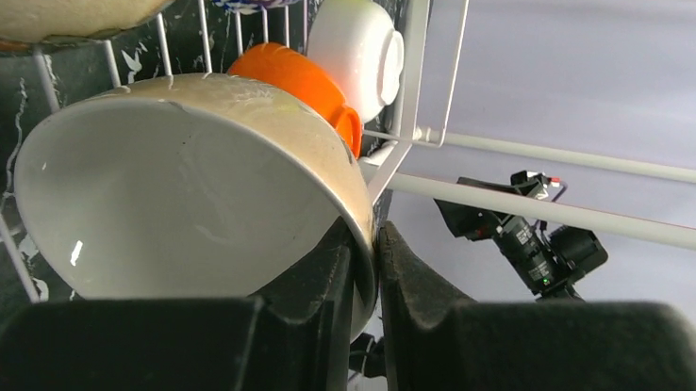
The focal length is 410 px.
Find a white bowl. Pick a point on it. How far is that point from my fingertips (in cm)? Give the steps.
Where the fingertips would meet: at (365, 219), depth ~ 14.9 cm
White bowl: at (189, 178), depth ~ 16.3 cm
Forward = object depth - fingertip depth = 16.3 - 14.9 = 1.4 cm
Right of the fingertips ~ -7.1 cm
Down from the fingertips ~ -1.5 cm
Straight-line distance = sqrt(forward**2 + right**2 + down**2) = sqrt(1.4**2 + (-7.1)**2 + (-1.5)**2) = 7.4 cm
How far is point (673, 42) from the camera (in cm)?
83.7
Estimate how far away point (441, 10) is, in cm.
98.1
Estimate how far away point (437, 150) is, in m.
0.939
